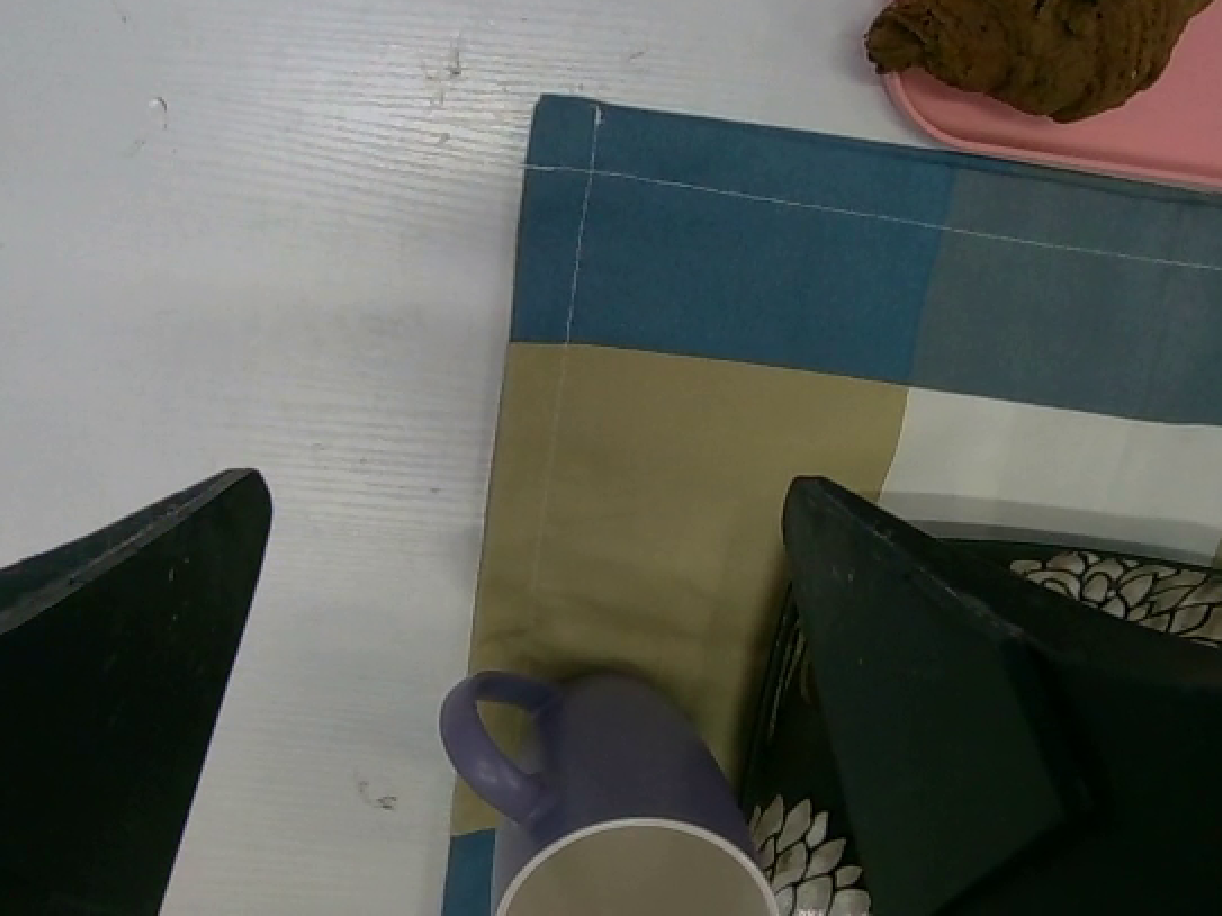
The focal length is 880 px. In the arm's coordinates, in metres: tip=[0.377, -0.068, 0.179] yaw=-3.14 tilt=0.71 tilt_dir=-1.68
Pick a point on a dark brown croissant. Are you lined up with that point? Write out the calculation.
Dark brown croissant: at (1054, 14)
Where the gripper would land if lowered straight down: (500, 357)
Gap right in the picture ≈ 0.157 m
Gap up in the picture ≈ 0.106 m
Picture right, in the arm's axes = (cos(yaw), sin(yaw)) = (cos(-3.14), sin(-3.14)) = (-1.000, -0.002)
Picture up, in the arm's axes = (-sin(yaw), cos(yaw)) = (0.002, -1.000)
Move = gap right · picture right + gap up · picture up = 0.157 · (-1.000, -0.002) + 0.106 · (0.002, -1.000) = (-0.157, -0.106) m
New position = tip + move = (0.377, -0.068) + (-0.157, -0.106) = (0.220, -0.174) m
Distance to move = √((-0.157)² + (-0.106)²) = 0.189 m
Lined up (within 0.02 m)? 0.189 ≥ 0.02, so no
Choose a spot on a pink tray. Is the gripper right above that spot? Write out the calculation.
Pink tray: at (1209, 129)
Where the gripper would land if lowered straight down: (500, 357)
Gap right in the picture ≈ 0.242 m
Gap up in the picture ≈ 0.080 m
Picture right, in the arm's axes = (cos(yaw), sin(yaw)) = (cos(-3.14), sin(-3.14)) = (-1.000, -0.002)
Picture up, in the arm's axes = (-sin(yaw), cos(yaw)) = (0.002, -1.000)
Move = gap right · picture right + gap up · picture up = 0.242 · (-1.000, -0.002) + 0.080 · (0.002, -1.000) = (-0.242, -0.080) m
New position = tip + move = (0.377, -0.068) + (-0.242, -0.080) = (0.135, -0.148) m
Distance to move = √((-0.242)² + (-0.080)²) = 0.255 m
Lined up (within 0.02 m)? 0.255 ≥ 0.02, so no
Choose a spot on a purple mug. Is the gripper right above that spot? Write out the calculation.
Purple mug: at (624, 824)
Where the gripper would land if lowered straight down: (500, 357)
Gap right in the picture ≈ 0.030 m
Gap up in the picture ≈ -0.113 m
Picture right, in the arm's axes = (cos(yaw), sin(yaw)) = (cos(-3.14), sin(-3.14)) = (-1.000, -0.002)
Picture up, in the arm's axes = (-sin(yaw), cos(yaw)) = (0.002, -1.000)
Move = gap right · picture right + gap up · picture up = 0.030 · (-1.000, -0.002) + (-0.113) · (0.002, -1.000) = (-0.030, 0.113) m
New position = tip + move = (0.377, -0.068) + (-0.030, 0.113) = (0.347, 0.045) m
Distance to move = √((-0.030)² + 0.113²) = 0.117 m
Lined up (within 0.02 m)? 0.117 ≥ 0.02, so no
